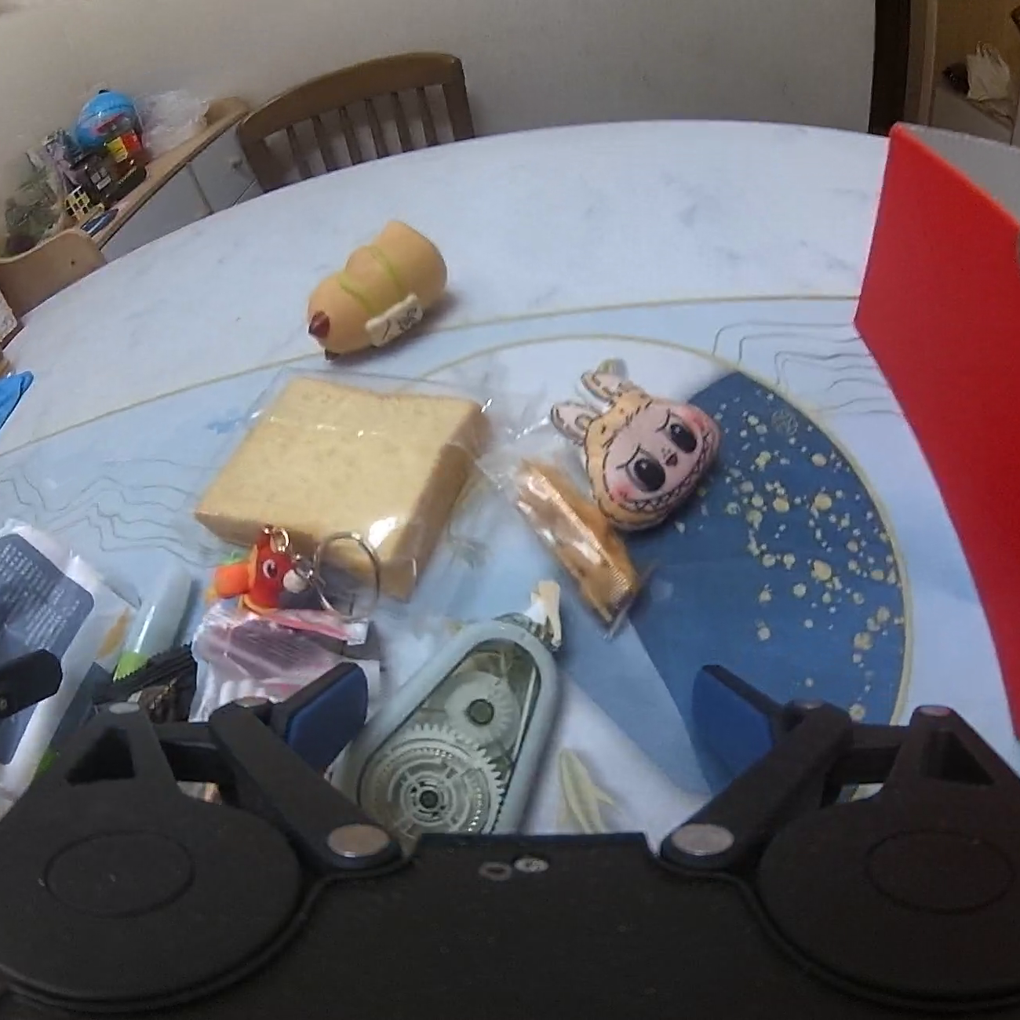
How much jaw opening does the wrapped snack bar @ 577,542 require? 20 mm.
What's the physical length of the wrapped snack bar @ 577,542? 60 mm.
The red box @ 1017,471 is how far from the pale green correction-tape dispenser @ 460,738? 193 mm.
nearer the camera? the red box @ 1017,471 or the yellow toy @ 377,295 The red box.
